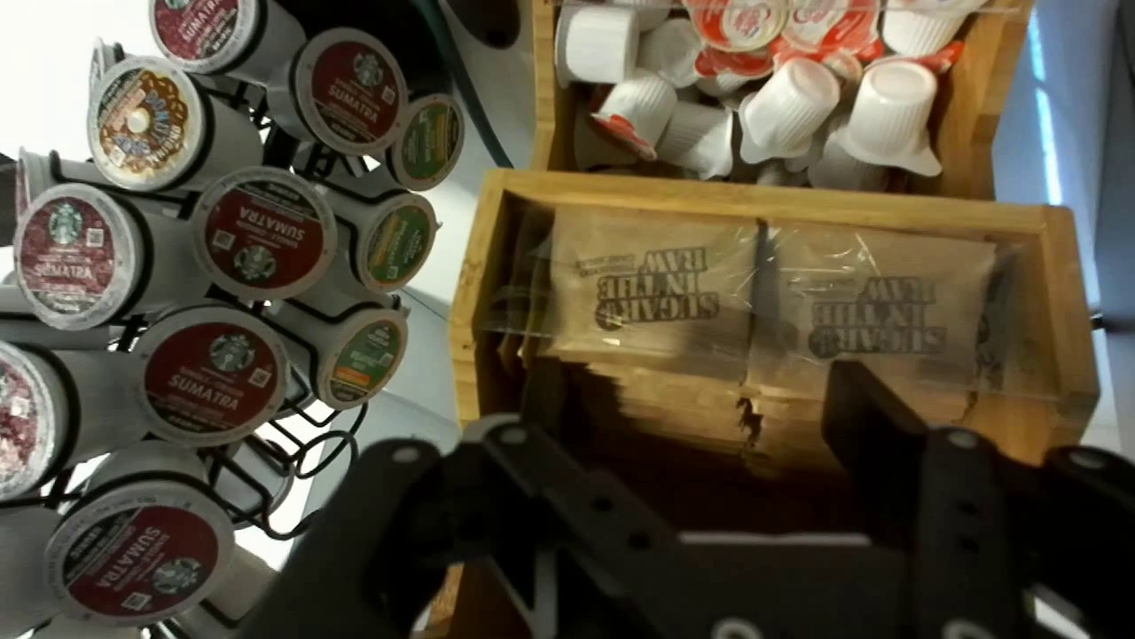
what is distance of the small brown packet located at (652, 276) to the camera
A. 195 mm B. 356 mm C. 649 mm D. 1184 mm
A
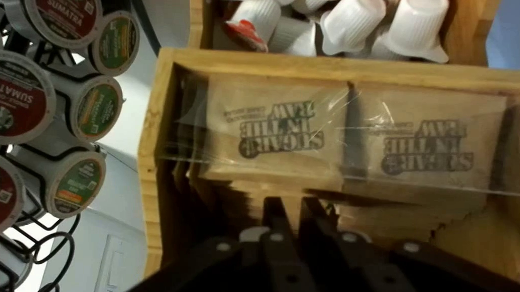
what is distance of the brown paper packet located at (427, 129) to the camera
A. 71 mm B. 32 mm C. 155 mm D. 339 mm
C
